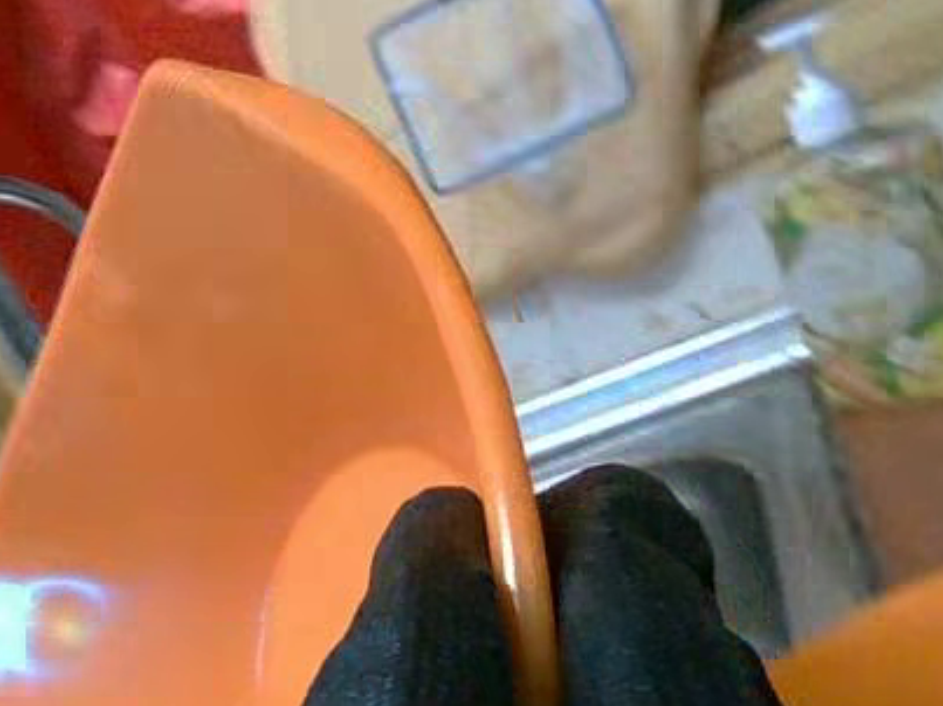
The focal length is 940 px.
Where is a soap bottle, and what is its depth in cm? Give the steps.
Location: (862, 223)
Edges: (805, 19), (918, 401)
Apparent span = sqrt((918 - 805)**2 + (401 - 19)**2) = 398 px
True span ~ 18.0 cm
Depth = focal length * true span / apparent span = 940 * 18.0 / 398 = 42.5 cm
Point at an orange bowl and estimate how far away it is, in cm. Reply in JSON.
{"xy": [267, 365], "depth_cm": 18.8}
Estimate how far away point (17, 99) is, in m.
0.672
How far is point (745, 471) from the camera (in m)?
0.464
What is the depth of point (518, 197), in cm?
57.9
